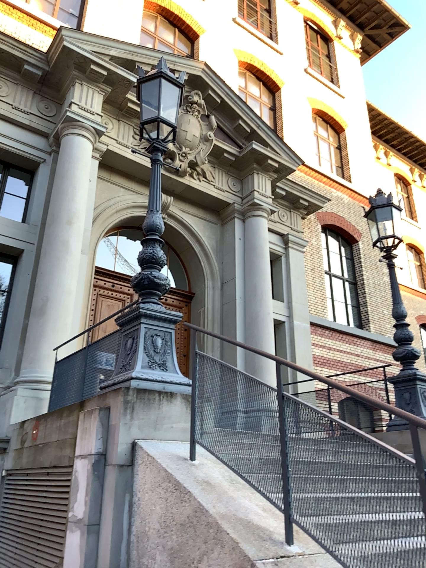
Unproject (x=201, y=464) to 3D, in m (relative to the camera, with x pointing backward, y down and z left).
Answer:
(-3.32, 1.31, 0.07)

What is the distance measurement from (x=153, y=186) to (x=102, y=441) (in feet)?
8.39

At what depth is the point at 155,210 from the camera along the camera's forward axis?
4852 mm

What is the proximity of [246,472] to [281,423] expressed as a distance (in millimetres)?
486

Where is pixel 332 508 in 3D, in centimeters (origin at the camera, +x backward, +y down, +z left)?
(-224, 109, -57)

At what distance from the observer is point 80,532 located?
3334mm

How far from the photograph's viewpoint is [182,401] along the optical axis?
389 centimetres

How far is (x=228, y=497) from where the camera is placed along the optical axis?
287 centimetres

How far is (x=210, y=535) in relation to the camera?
2568mm

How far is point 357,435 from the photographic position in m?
2.18

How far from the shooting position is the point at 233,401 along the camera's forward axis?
3.20m

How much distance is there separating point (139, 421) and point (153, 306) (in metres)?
1.13

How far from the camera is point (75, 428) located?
382 cm

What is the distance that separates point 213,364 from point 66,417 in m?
1.53

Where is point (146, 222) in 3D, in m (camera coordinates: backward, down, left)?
(-4.78, -0.57, 0.67)

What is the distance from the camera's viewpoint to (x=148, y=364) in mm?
4047

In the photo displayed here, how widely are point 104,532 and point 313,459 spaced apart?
1.75m
